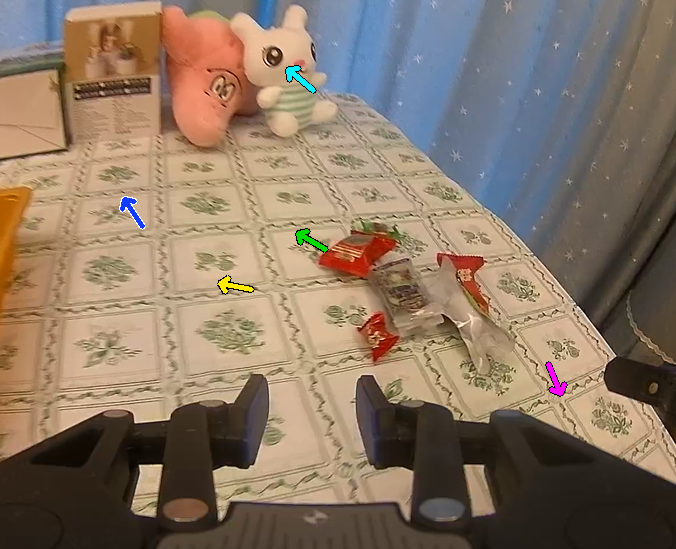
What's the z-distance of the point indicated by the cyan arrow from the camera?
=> The depth is 550mm.
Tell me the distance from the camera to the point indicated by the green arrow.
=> Approximately 449mm.
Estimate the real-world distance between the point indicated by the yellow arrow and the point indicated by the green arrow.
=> Straight line: 108mm.
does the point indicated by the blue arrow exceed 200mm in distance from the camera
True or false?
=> true
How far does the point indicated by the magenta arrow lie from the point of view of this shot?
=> Roughly 349mm.
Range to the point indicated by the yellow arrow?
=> 377mm.
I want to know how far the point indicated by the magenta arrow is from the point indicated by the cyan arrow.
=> 511mm
